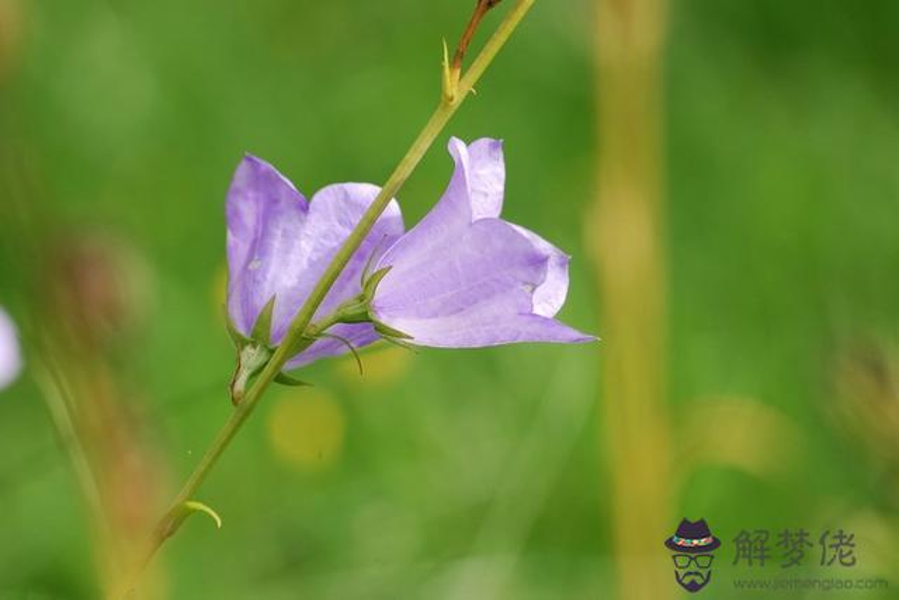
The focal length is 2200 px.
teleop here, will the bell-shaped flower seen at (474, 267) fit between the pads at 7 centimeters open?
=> yes
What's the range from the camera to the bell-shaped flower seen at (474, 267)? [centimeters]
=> roughly 36.9 centimeters
